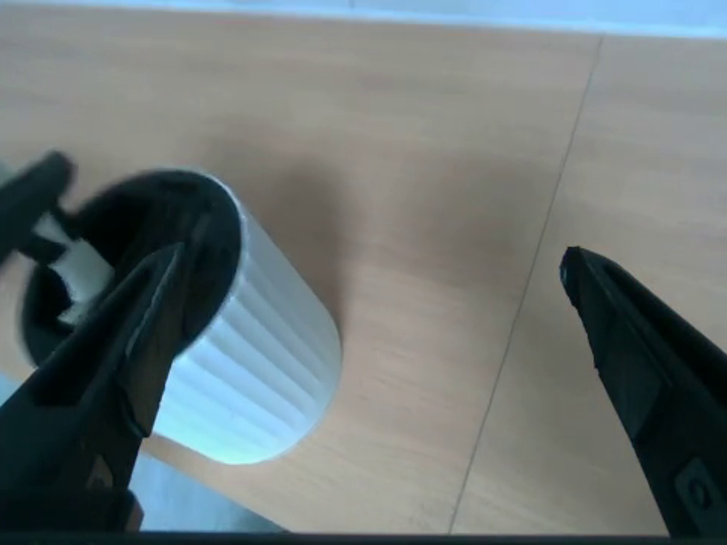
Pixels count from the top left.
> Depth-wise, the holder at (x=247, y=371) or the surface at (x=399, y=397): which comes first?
Closer: the holder at (x=247, y=371)
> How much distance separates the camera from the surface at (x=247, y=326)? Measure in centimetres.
26.0 centimetres or so.
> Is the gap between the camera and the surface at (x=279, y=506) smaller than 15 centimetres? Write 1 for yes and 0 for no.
0
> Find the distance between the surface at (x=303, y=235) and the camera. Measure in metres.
It's roughly 0.490 metres from the lens.
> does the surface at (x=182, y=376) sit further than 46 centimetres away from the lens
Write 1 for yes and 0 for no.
0
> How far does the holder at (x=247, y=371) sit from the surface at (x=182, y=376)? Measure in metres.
~0.044 metres
